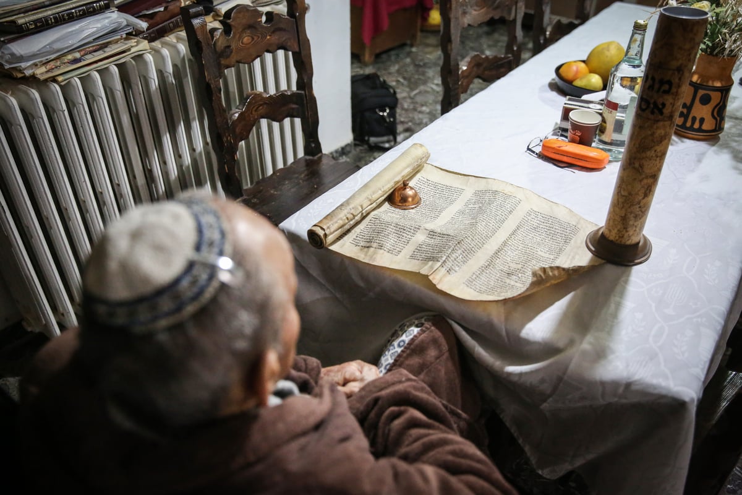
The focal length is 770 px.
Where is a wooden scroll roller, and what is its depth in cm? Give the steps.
Position in the image: (650, 136)
Edges: (614, 263), (687, 7)
Size in pixels = sqrt((687 - 614)^2 + (263 - 7)^2) = 266 px
Actual size ≈ 40.9 cm
Depth = focal length * actual size / size in pixels = 770 * 40.9 / 266 = 118.4 cm
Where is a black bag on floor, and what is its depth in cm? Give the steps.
Position in the image: (373, 111)
Edges: (366, 74), (381, 147)
Size in pixels = sqrt((381 - 366)^2 + (147 - 74)^2) = 75 px
Actual size ≈ 28.9 cm
Depth = focal length * actual size / size in pixels = 770 * 28.9 / 75 = 296.7 cm
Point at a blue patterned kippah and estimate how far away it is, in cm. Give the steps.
Position in the image: (156, 265)
Edges: (88, 315), (221, 219)
Size in pixels = sqrt((221 - 88)^2 + (315 - 219)^2) = 164 px
Actual size ≈ 18.2 cm
Depth = focal length * actual size / size in pixels = 770 * 18.2 / 164 = 85.5 cm
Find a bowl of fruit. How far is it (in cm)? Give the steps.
Position in the image: (588, 70)
Edges: (560, 89), (622, 48)
Size in pixels = sqrt((622 - 560)^2 + (89 - 48)^2) = 74 px
Actual size ≈ 17.4 cm
Depth = focal length * actual size / size in pixels = 770 * 17.4 / 74 = 181.1 cm
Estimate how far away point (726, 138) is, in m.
1.594
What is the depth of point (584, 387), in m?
1.127
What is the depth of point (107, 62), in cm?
177.7
